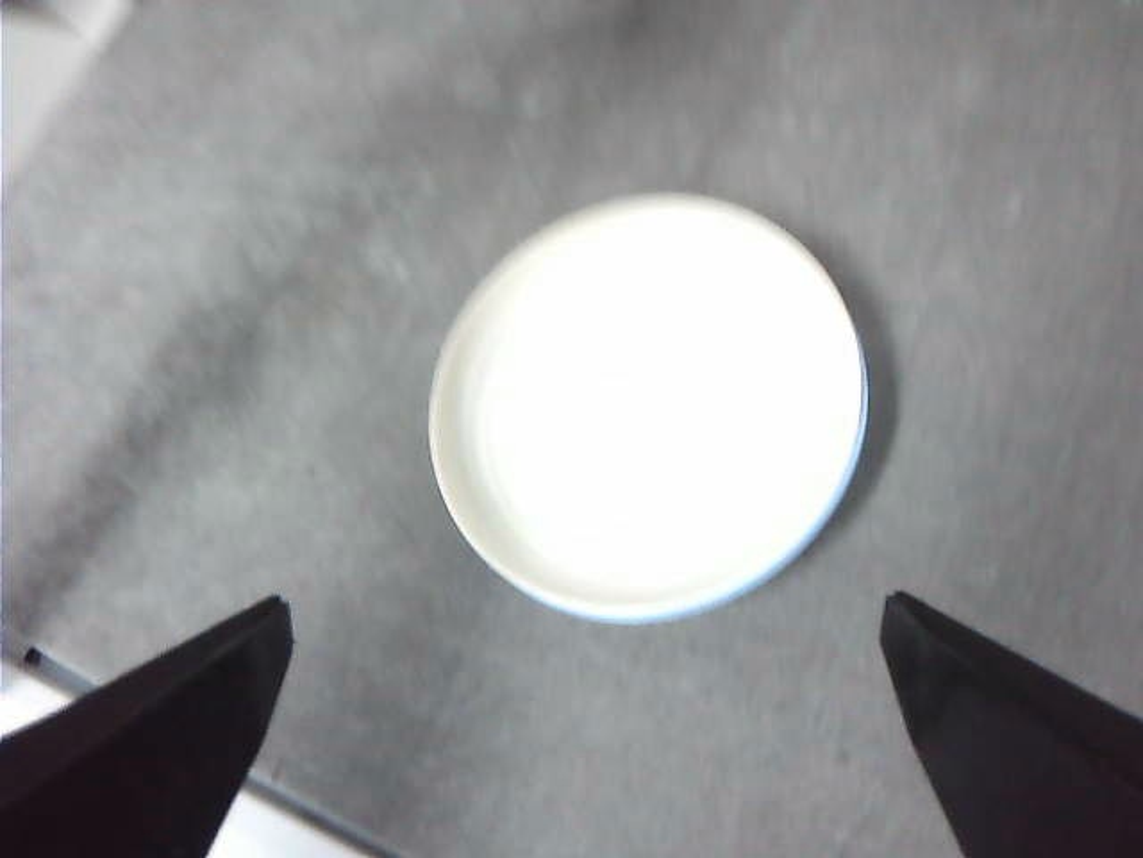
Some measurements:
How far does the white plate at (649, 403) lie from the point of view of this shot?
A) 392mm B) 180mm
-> A)
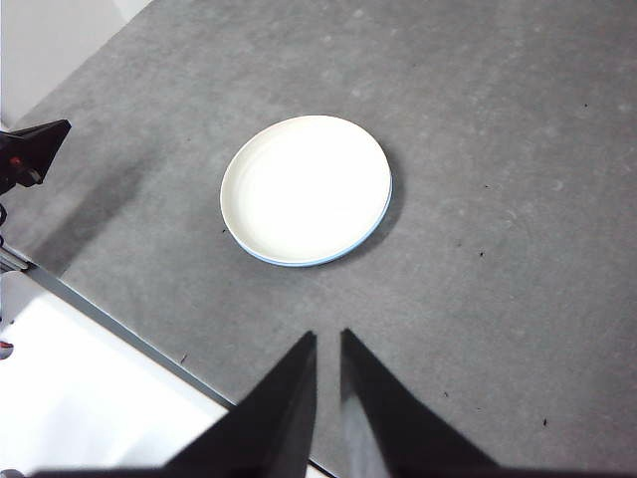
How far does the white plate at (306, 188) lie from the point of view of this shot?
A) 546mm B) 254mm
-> A)
